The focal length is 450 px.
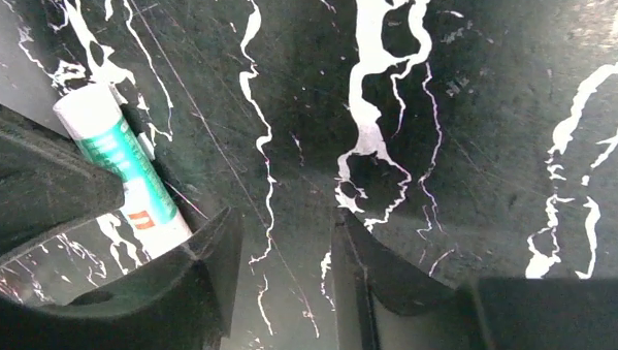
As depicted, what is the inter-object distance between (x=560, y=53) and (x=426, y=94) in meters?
0.033

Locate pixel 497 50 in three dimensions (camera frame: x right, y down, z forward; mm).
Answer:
(45, -30, 106)

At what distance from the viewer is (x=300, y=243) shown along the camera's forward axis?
0.597 feet

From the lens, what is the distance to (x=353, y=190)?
15.2cm

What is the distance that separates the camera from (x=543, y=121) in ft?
0.370

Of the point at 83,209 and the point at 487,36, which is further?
the point at 83,209

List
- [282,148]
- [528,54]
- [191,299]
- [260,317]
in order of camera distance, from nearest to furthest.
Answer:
1. [191,299]
2. [528,54]
3. [282,148]
4. [260,317]

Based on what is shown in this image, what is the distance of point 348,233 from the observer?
116mm

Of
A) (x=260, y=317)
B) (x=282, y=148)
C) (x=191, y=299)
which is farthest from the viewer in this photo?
(x=260, y=317)

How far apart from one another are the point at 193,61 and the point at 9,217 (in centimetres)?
7.5

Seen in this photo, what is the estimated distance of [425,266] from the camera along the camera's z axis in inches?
6.47

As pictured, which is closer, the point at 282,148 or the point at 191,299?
the point at 191,299

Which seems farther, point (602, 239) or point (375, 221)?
point (375, 221)

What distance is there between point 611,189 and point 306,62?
0.291ft

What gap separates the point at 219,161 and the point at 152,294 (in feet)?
0.314

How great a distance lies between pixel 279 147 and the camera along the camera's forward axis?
0.499 feet

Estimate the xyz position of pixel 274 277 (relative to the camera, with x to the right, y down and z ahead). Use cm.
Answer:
(-1.6, 4.7, 20.6)

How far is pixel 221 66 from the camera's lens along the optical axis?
0.456 feet

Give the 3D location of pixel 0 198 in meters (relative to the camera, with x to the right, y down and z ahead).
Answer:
(-0.093, 0.007, 0.134)

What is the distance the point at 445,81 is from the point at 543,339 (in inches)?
3.67

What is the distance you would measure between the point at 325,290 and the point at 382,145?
0.087 metres

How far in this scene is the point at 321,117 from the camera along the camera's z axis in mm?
138

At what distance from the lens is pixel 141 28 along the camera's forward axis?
0.140 m
